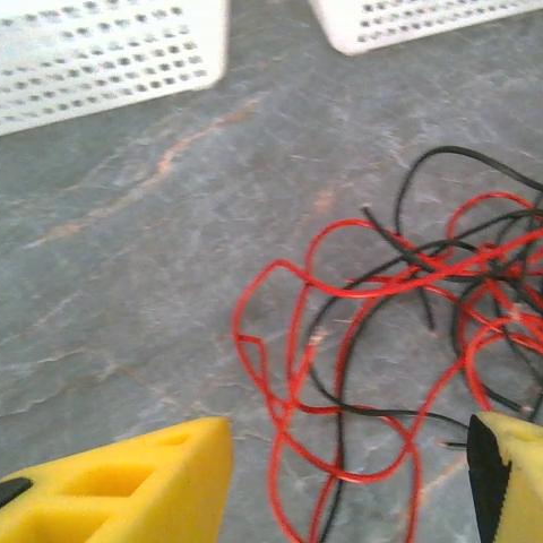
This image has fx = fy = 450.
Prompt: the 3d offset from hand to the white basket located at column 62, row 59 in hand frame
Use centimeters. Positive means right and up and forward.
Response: -16.6, 7.2, 21.4

